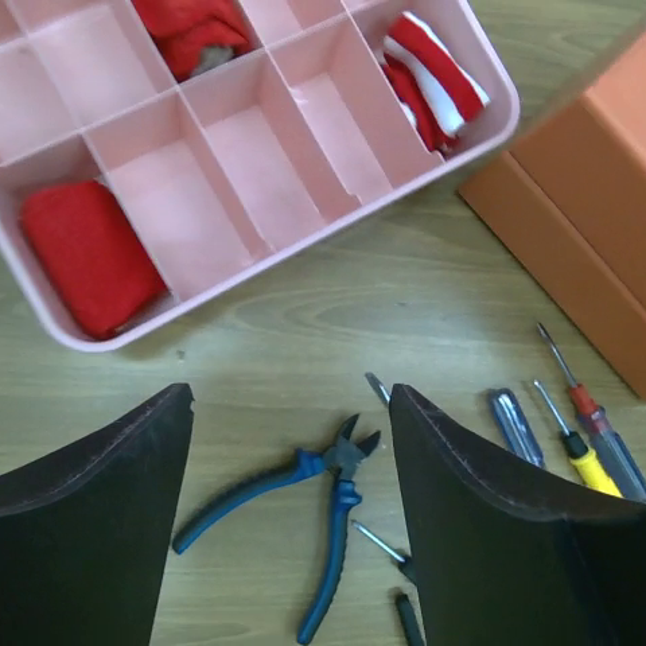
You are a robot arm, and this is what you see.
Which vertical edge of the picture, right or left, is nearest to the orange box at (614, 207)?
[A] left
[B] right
B
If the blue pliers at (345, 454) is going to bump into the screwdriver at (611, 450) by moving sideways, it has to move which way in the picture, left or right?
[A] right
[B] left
A
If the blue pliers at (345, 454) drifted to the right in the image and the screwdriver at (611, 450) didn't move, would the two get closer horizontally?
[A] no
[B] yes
B
